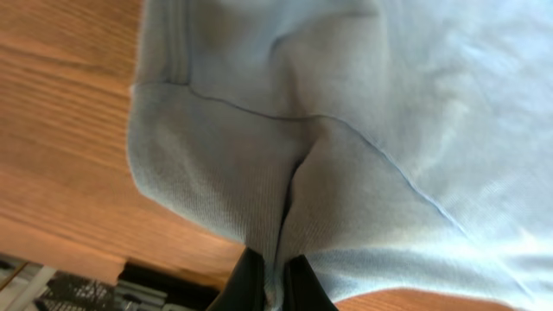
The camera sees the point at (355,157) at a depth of 167 mm.
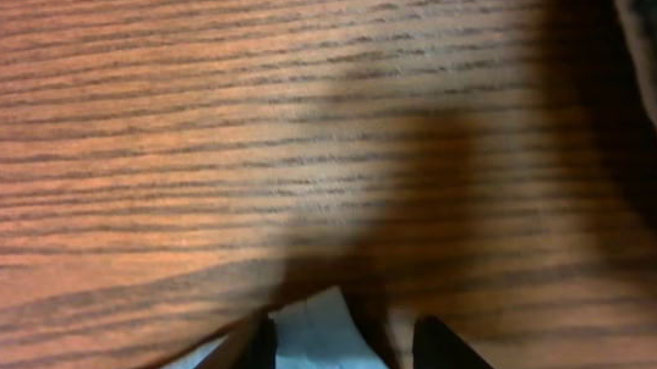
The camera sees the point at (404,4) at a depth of 93 mm.
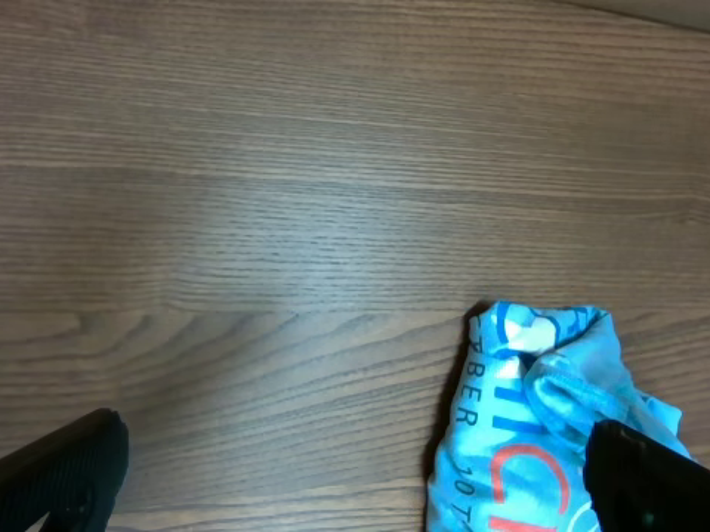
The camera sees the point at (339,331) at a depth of 333 mm.
